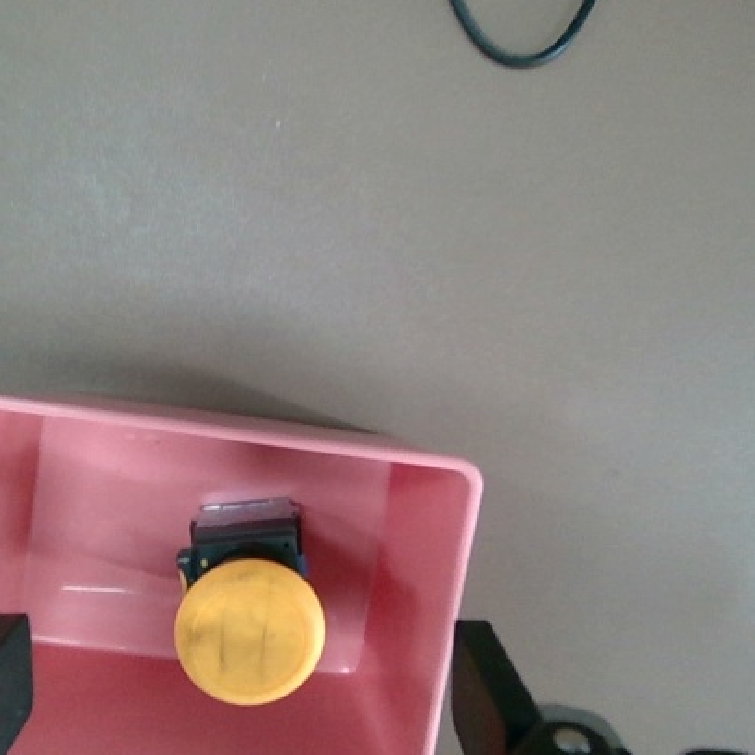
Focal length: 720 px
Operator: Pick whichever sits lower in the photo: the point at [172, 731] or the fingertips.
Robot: The point at [172, 731] is lower in the photo.
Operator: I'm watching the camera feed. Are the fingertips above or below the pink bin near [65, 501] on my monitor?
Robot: The fingertips appear below the pink bin near [65, 501] in the picture.
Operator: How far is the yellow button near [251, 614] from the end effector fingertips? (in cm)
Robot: It measures 1.9 cm.
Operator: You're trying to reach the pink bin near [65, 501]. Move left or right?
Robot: Left for the pink bin near [65, 501].
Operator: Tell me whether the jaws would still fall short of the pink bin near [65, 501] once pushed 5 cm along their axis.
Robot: Yes
